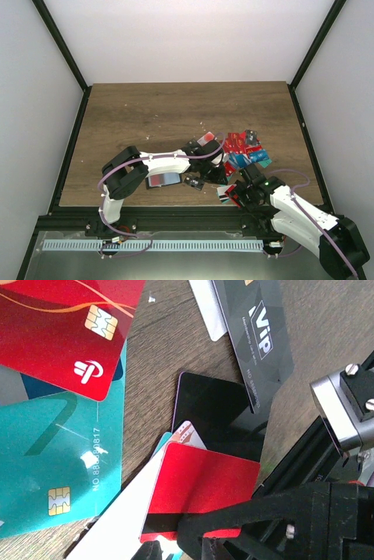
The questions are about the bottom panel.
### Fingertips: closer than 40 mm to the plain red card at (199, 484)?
No

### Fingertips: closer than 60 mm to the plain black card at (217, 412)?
No

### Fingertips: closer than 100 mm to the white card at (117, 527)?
Yes

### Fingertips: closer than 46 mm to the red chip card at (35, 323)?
No

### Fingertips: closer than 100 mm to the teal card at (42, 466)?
Yes

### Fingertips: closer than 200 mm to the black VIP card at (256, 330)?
Yes

